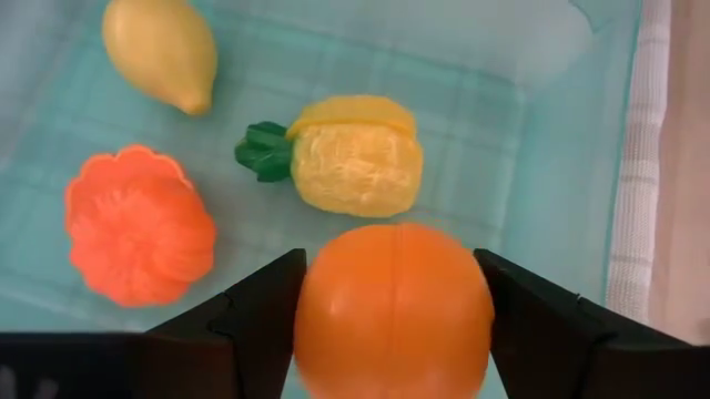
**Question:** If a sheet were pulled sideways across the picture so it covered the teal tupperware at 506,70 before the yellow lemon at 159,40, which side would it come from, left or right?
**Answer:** Right.

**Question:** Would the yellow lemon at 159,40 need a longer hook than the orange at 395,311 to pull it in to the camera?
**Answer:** Yes.

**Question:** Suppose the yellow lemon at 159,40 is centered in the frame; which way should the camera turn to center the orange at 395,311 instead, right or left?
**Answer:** Right.

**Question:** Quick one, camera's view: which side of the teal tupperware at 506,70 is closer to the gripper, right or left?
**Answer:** Left.

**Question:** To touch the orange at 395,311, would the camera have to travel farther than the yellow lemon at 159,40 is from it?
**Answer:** No.

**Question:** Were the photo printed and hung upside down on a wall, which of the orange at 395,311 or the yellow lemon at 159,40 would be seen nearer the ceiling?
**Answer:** The orange.

